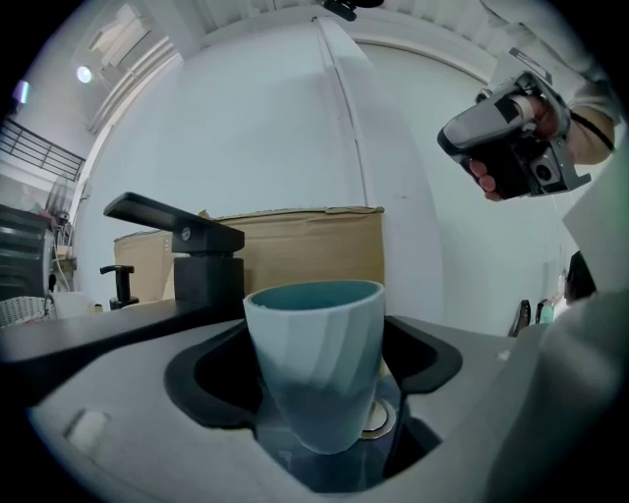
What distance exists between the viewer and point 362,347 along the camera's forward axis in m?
0.081

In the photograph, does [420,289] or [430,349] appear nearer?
[430,349]

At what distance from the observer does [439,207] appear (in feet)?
0.571

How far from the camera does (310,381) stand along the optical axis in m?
0.078

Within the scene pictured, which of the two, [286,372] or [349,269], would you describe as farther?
[349,269]

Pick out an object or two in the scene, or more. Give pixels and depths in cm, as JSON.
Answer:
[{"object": "cup", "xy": [317, 363], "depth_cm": 7.5}]

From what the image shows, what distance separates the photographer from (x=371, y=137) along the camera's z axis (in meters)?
0.195

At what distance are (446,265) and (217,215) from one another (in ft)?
1.161

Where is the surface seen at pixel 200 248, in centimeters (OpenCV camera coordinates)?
(-7.6, -0.1, 8.4)

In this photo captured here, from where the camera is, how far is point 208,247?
0.087 meters

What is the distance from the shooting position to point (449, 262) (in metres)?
0.170

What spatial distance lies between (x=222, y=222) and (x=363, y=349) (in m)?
0.204

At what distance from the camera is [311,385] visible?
0.078m

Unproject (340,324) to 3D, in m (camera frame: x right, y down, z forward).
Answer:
(0.013, 0.040, 0.073)

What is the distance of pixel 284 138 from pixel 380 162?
0.165m

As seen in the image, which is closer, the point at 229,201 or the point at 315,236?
the point at 315,236

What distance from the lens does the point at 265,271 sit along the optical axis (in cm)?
16.4

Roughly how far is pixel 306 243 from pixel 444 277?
19.4cm
